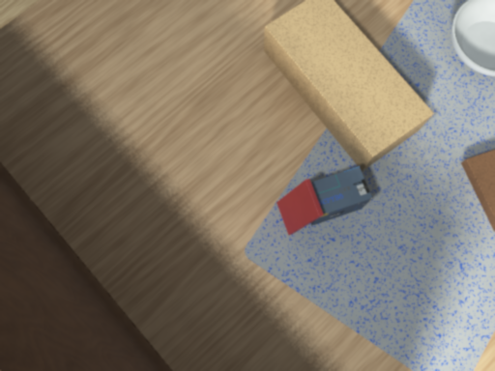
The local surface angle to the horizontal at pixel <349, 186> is 0°.
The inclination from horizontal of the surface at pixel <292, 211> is 66°.
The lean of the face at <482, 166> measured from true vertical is 90°.
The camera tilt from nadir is 15°.
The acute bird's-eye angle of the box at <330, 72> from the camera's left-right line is 54°.
